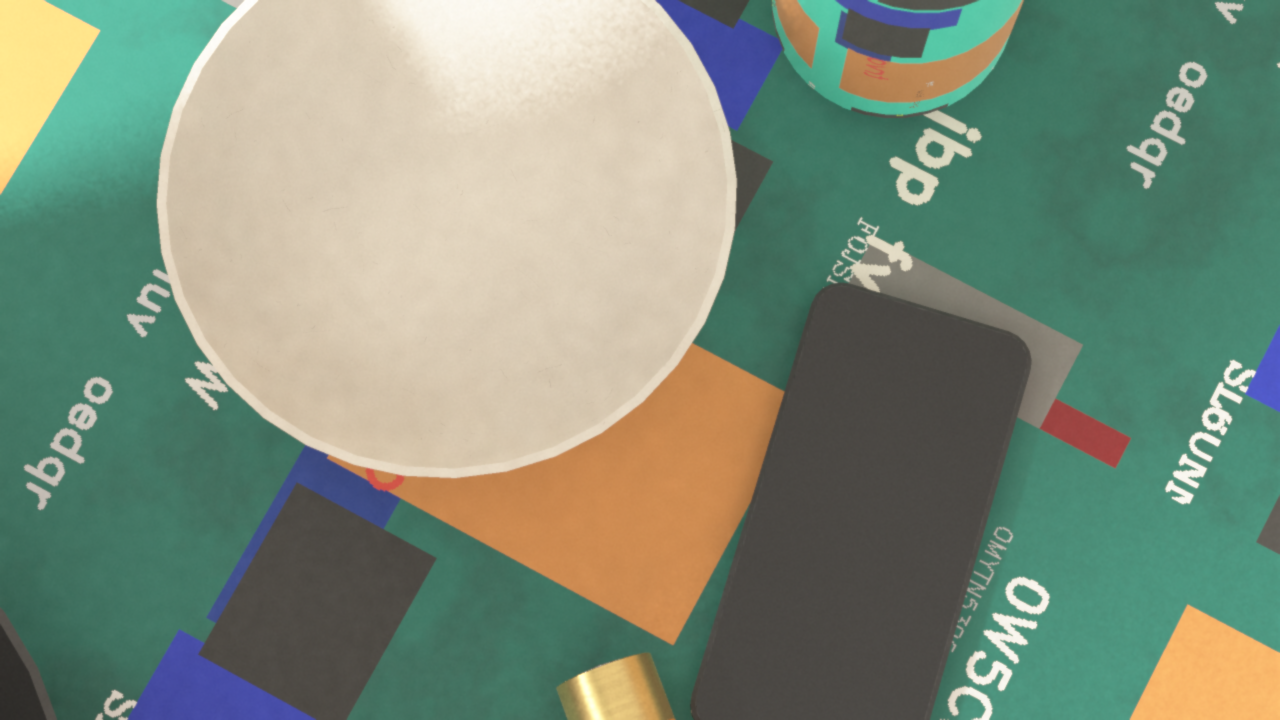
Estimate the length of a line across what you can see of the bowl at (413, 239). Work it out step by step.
True span ≈ 18.4 cm
Edge pixels: (160, 239), (732, 239)
Span in pixels = 732 - 160 = 572 px
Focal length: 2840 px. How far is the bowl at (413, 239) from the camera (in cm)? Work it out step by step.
Depth = focal length × true span / span in pixels = 2840 × 18.4 / 572 = 91.4 cm
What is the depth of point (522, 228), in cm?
97.7
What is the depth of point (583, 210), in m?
0.977
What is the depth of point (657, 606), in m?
0.954
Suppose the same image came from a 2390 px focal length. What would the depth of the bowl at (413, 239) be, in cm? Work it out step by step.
Depth = focal length × true span / span in pixels = 2390 × 18.4 / 572 = 76.9 cm
